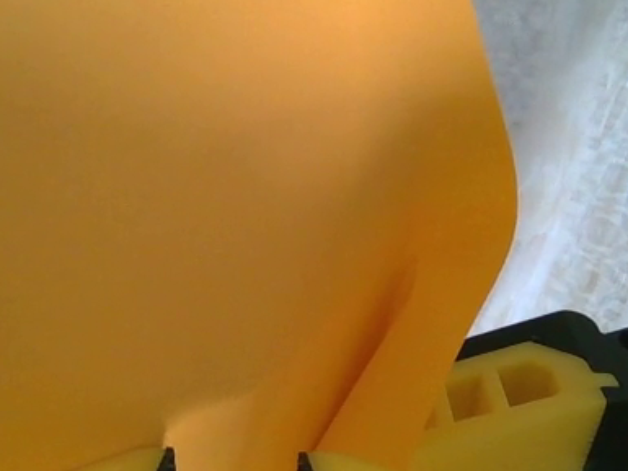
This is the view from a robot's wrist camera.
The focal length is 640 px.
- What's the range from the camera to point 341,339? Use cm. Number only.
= 12.0
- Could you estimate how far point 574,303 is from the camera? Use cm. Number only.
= 30.5
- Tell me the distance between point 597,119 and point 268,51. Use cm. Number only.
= 17.9
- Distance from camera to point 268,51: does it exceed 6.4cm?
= yes
